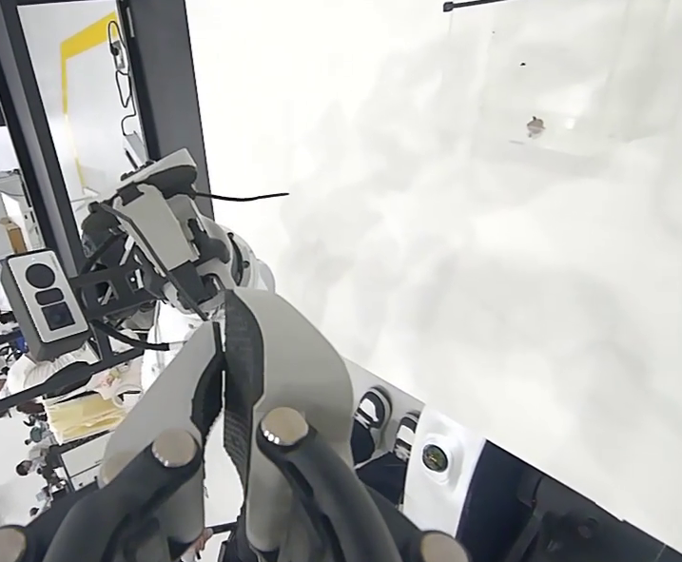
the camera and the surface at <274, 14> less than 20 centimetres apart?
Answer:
nope
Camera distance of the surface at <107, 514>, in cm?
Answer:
Somewhere near 7 centimetres.
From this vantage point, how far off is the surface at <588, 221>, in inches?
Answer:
Roughly 12 inches.
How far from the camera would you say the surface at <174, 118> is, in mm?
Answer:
I'd say 893 millimetres.
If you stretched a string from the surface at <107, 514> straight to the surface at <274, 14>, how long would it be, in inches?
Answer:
I get 18 inches.
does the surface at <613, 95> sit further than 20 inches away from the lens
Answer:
nope
